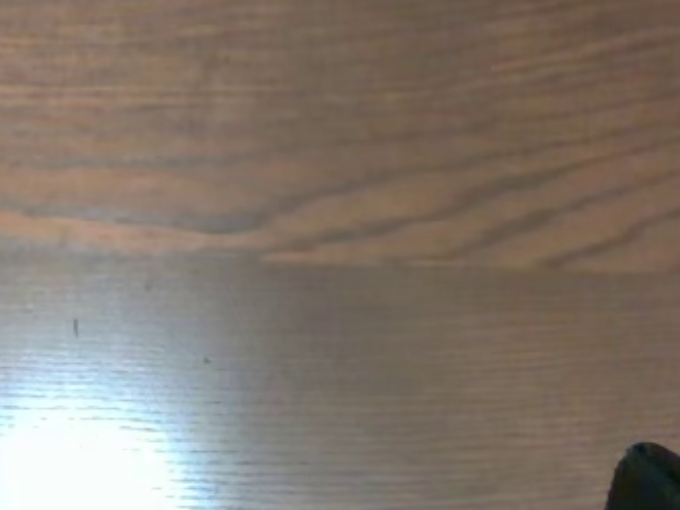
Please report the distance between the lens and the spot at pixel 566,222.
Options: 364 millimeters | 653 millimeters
364 millimeters
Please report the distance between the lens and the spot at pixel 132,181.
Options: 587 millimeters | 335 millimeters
335 millimeters
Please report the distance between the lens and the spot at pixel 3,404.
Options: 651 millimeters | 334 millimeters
334 millimeters
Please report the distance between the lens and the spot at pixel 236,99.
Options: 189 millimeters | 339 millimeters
339 millimeters
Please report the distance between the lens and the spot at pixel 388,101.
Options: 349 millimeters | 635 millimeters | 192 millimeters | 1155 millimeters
349 millimeters
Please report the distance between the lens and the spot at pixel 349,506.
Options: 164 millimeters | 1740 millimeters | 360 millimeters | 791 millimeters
360 millimeters
